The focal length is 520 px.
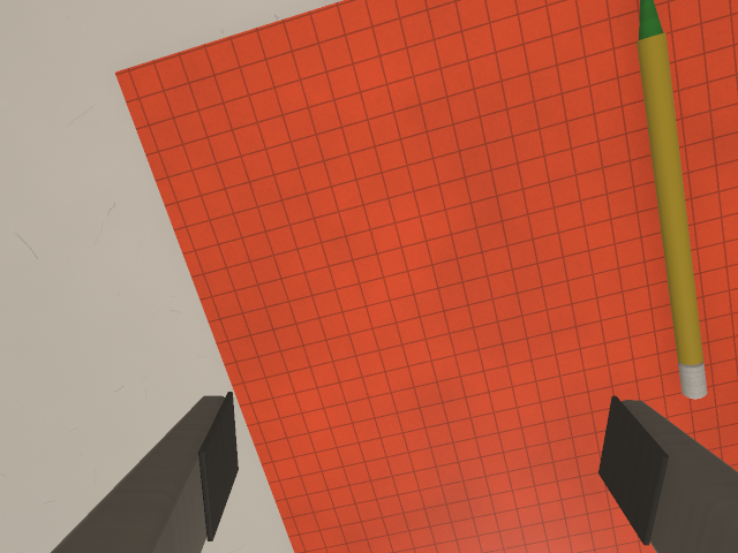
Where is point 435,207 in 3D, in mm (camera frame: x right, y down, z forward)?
(21, -21, 163)

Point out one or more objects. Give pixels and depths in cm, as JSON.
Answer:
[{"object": "pen", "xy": [670, 198], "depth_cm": 15.3}]

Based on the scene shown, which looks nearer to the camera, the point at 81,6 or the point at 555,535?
the point at 81,6

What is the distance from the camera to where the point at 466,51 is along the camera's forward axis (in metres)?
0.15

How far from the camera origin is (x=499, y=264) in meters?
0.17

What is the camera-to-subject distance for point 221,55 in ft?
0.51

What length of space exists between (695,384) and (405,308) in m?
0.10

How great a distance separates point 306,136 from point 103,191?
68mm

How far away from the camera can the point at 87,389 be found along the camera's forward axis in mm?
186

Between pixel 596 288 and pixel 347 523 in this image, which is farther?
pixel 347 523

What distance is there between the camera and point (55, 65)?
157 millimetres

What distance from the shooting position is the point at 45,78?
15.8 cm

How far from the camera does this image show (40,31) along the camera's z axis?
155mm

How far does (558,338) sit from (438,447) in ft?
0.19

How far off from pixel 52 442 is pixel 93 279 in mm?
67

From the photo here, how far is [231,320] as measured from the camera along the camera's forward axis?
17.6 centimetres

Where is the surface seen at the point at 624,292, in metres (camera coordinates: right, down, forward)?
(0.082, 0.005, 0.168)
